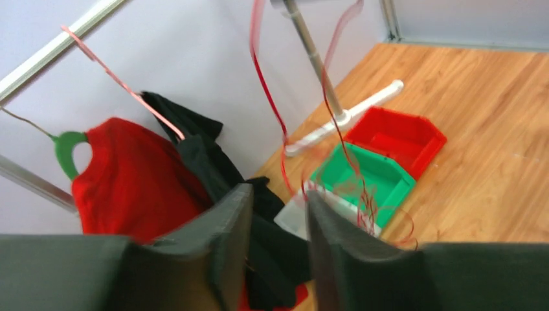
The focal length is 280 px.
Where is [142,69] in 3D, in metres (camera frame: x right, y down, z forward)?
(-0.286, -0.186, 0.577)

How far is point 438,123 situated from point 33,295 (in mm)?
744

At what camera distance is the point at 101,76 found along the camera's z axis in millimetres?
542

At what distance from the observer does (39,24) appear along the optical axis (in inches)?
18.46

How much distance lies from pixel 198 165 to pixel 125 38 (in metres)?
0.383

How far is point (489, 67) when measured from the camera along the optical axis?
0.678 meters

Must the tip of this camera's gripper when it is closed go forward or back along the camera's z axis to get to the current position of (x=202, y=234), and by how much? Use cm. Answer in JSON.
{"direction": "back", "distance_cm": 6.7}

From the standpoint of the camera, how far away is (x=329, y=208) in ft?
0.367

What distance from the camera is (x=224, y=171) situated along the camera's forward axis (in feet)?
2.162

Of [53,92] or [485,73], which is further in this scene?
[485,73]

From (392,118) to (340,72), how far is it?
1.089ft

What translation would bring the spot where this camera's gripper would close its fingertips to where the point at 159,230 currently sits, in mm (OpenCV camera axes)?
(-178, 89, 266)

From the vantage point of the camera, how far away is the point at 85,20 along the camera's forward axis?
33.5 cm

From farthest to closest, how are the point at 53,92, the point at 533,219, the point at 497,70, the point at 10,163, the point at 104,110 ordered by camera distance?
the point at 497,70
the point at 104,110
the point at 53,92
the point at 533,219
the point at 10,163

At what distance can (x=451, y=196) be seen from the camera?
536mm

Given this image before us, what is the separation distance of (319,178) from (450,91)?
401 mm

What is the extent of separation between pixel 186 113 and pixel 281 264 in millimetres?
420

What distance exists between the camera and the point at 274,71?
76.7 cm

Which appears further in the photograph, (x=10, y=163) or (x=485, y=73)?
(x=485, y=73)

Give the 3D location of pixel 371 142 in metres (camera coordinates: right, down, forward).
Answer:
(0.233, -0.039, 0.708)

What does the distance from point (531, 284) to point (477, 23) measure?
0.984m

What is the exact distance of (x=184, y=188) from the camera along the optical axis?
61.0 cm

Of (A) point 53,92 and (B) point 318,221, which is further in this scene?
(A) point 53,92

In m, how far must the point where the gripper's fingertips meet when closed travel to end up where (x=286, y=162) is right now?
0.667

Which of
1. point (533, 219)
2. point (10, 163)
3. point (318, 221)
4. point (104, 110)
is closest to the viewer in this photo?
point (318, 221)

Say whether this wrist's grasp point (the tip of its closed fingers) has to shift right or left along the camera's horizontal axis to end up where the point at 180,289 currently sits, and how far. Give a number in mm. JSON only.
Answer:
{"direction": "left", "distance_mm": 19}

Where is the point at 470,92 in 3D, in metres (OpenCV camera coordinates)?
(0.455, -0.156, 0.659)
